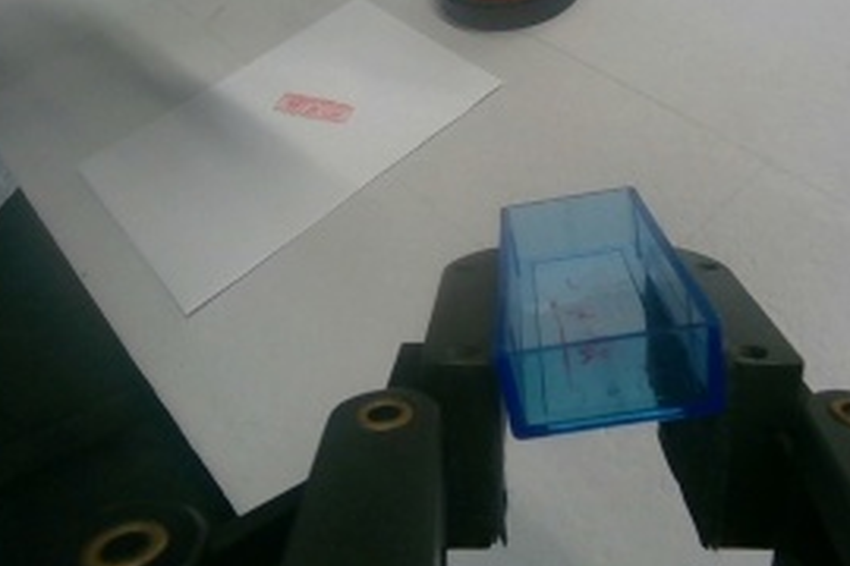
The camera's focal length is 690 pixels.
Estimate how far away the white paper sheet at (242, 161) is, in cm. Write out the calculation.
True size ≈ 14.5 cm
Edges: (134, 240), (417, 35)
Size in pixels = √((417 − 134)² + (240 − 35)²) = 349 px
Distance from the camera = focal length × true size ÷ size in pixels = 690 × 14.5 ÷ 349 = 28.7 cm
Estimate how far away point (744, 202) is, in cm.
23.0
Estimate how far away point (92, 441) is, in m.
0.21
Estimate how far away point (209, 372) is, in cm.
21.9
